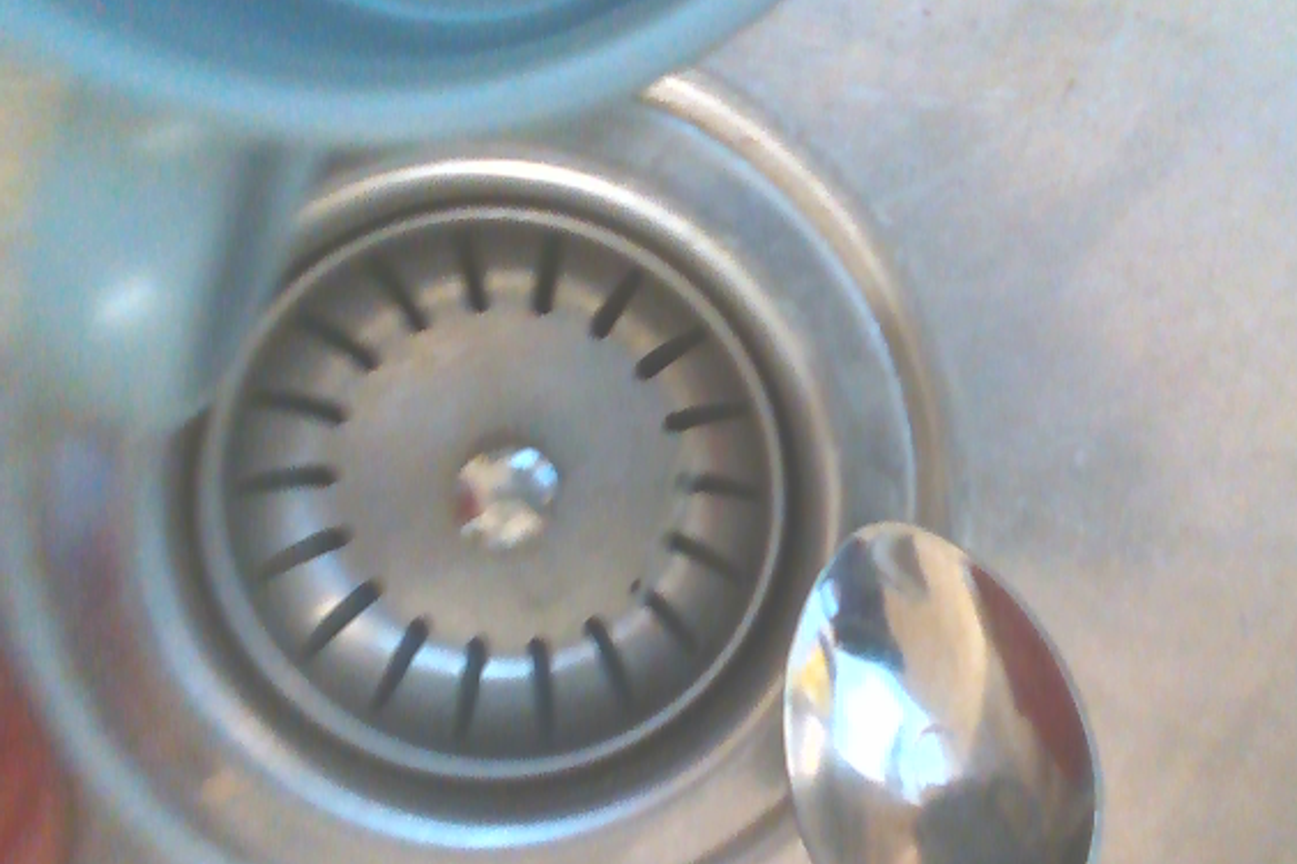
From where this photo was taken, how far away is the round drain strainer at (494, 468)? 7.7 in
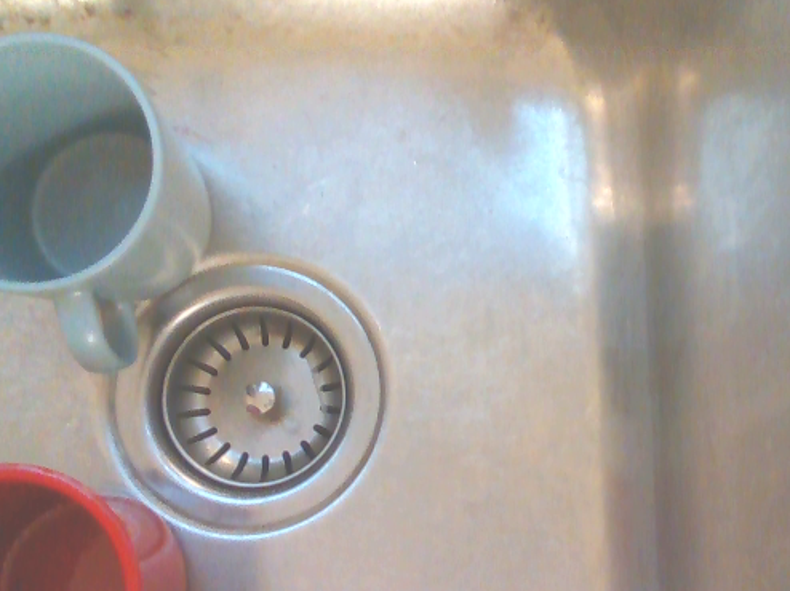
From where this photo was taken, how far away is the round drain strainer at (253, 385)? 16.4 in
